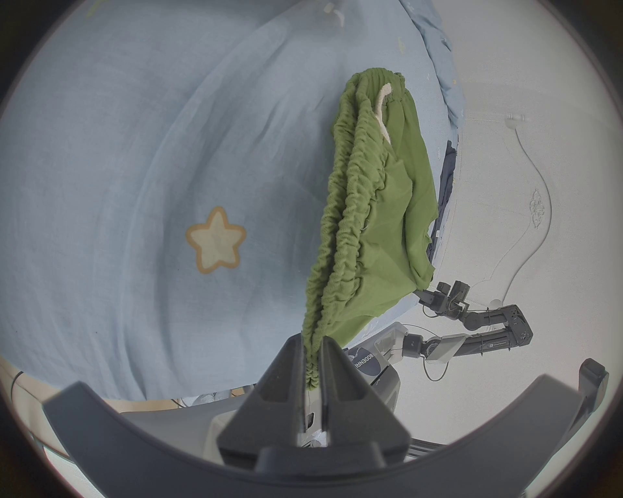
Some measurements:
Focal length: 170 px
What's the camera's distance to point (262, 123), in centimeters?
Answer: 8.6
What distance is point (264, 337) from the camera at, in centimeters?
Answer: 12.9
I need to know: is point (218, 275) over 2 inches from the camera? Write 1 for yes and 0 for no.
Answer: 1
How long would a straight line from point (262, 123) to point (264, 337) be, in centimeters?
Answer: 15.9
